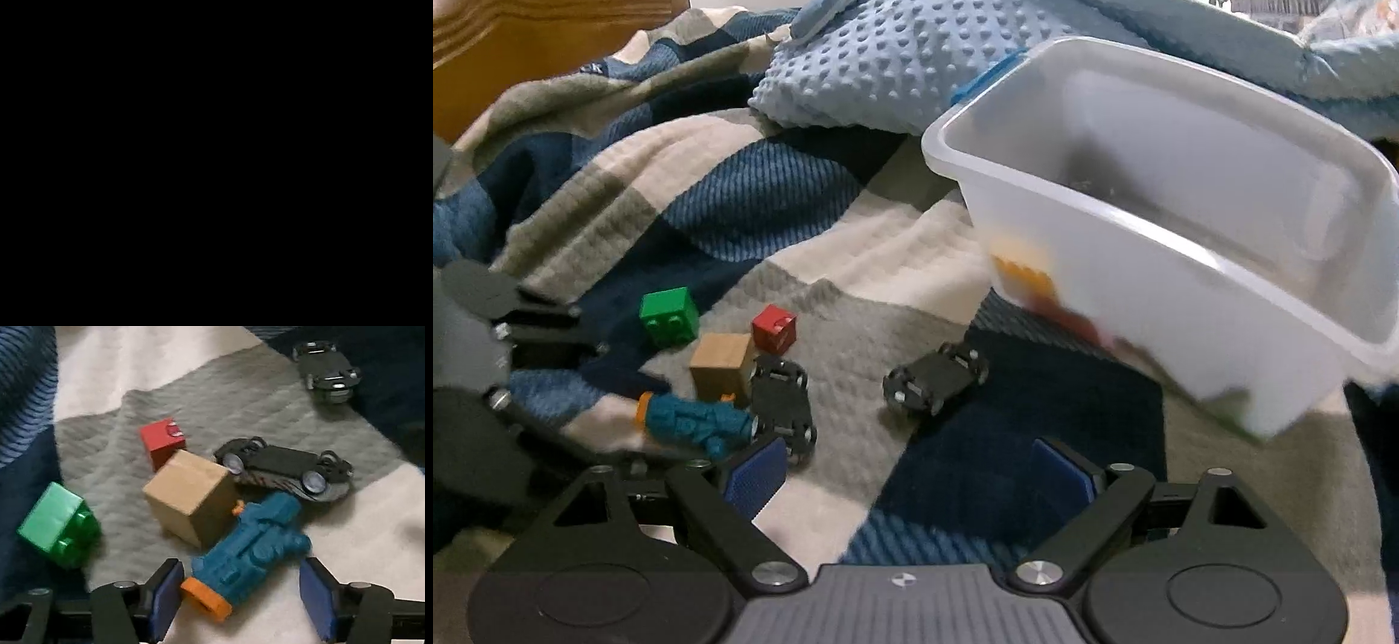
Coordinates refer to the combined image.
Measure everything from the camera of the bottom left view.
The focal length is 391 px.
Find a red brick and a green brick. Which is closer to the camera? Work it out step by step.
Red brick: at (162, 442), depth ~ 19.9 cm
Green brick: at (58, 526), depth ~ 15.8 cm
Compare the depths: 15.8 < 19.9
Answer: green brick
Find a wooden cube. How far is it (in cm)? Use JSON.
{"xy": [190, 498], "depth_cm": 16.3}
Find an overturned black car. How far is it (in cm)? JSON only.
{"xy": [283, 468], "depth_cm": 17.3}
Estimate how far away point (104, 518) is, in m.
0.192
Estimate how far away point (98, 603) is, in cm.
9.2
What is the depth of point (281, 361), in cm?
25.7
